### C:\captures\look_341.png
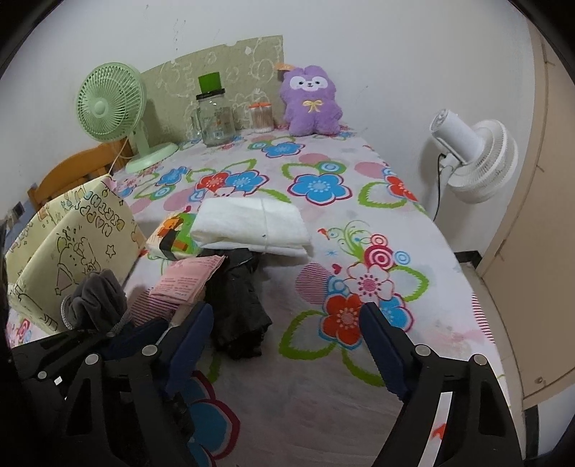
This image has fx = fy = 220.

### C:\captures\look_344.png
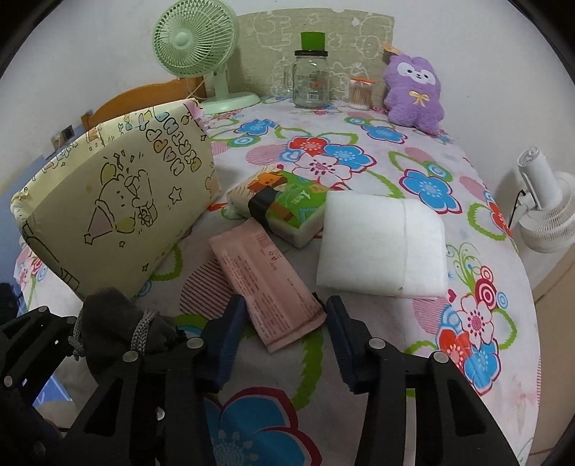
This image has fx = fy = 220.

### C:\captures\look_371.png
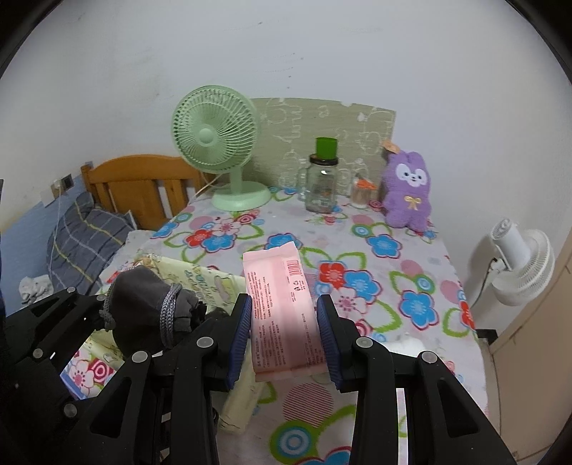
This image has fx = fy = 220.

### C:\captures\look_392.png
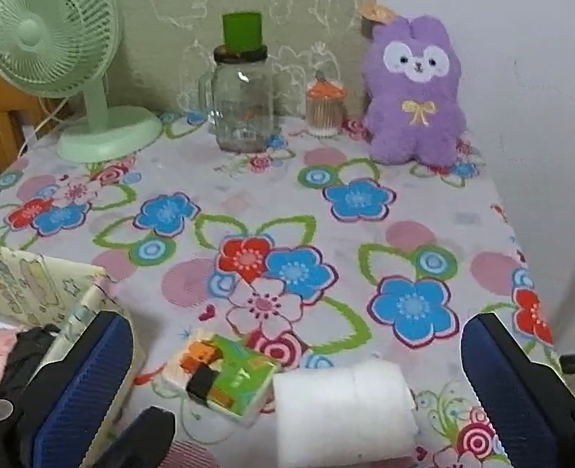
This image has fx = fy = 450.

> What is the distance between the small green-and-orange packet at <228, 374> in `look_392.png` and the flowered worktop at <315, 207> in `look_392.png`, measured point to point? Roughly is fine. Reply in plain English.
0.25 m or so.
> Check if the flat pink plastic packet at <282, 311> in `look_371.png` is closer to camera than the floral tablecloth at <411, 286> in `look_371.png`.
Yep
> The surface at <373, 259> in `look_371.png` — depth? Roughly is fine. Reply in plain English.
It's roughly 0.41 m from the lens.
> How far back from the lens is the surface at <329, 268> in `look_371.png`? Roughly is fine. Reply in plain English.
About 0.39 m.
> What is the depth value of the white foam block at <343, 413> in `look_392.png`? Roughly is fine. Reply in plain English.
Roughly 0.27 m from the viewpoint.
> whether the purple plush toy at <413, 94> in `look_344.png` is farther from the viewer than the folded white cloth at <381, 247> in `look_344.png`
Yep
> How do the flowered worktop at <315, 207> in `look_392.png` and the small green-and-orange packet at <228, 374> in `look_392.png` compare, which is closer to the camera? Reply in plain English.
The small green-and-orange packet.
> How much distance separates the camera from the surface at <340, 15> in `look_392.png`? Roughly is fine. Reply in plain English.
It's about 0.60 m away.
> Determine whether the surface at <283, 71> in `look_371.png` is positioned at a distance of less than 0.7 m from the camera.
Yep
